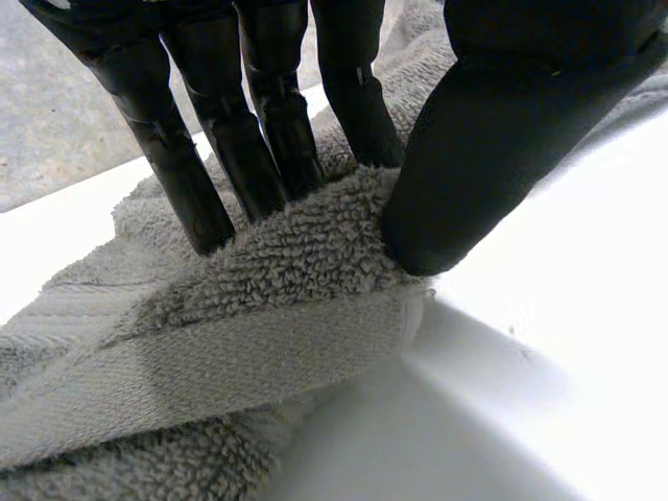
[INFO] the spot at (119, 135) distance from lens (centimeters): 53.8
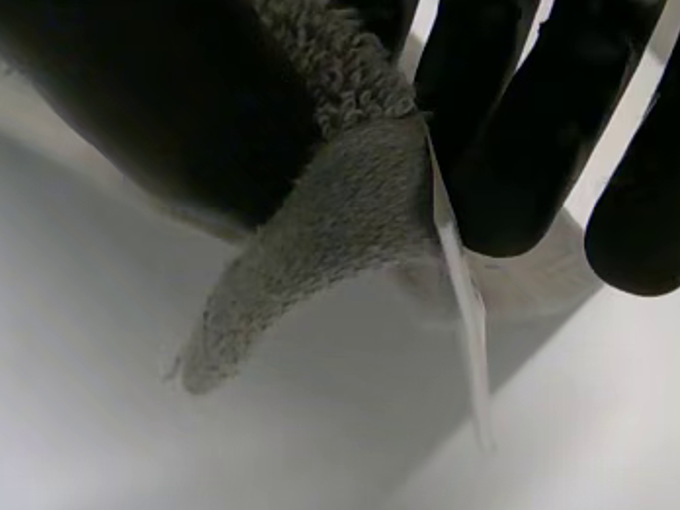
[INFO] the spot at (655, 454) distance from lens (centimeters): 34.8
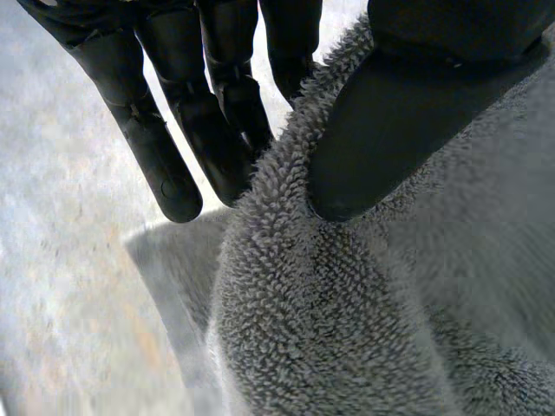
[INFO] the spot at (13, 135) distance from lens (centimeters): 54.7
